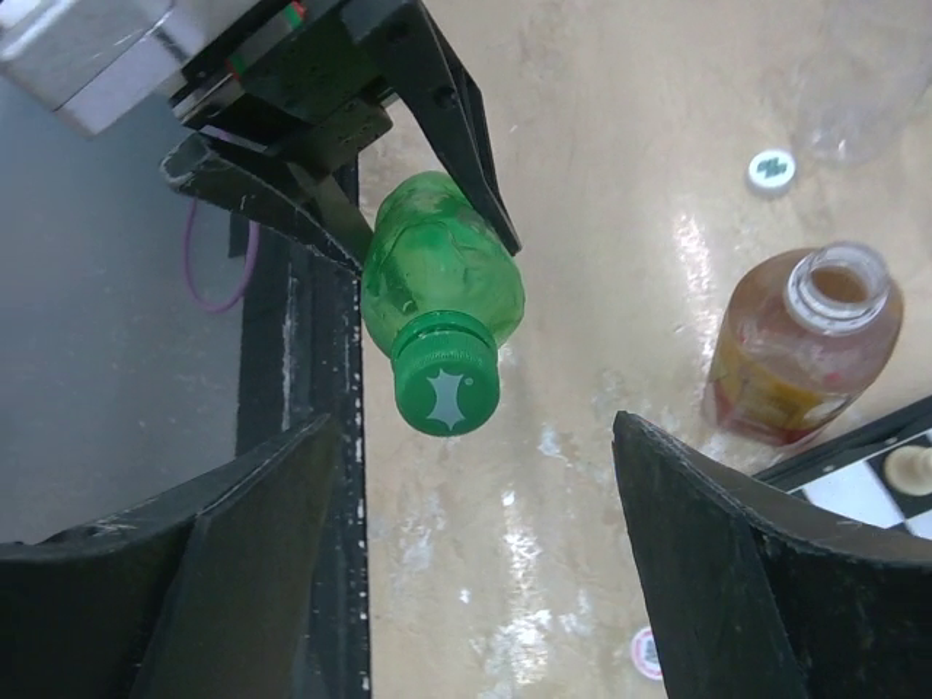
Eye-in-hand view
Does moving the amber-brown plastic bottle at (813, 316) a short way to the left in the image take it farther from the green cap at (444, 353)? no
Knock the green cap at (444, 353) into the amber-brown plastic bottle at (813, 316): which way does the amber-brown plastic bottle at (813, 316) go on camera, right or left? right
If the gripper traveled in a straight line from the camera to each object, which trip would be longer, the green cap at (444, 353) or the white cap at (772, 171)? the white cap
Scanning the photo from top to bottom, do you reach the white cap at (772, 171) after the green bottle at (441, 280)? no
